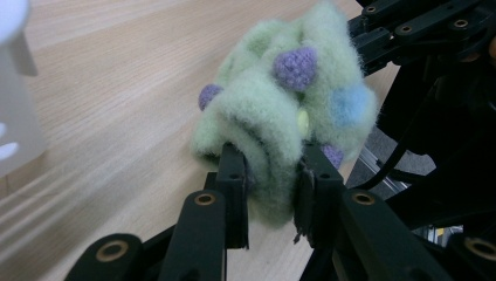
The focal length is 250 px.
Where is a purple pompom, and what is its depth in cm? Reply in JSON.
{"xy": [295, 63], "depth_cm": 8.8}
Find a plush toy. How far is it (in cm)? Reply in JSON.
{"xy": [288, 96], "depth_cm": 9.2}
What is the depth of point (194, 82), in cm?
17.3
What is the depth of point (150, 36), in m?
0.174
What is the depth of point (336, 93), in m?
0.090
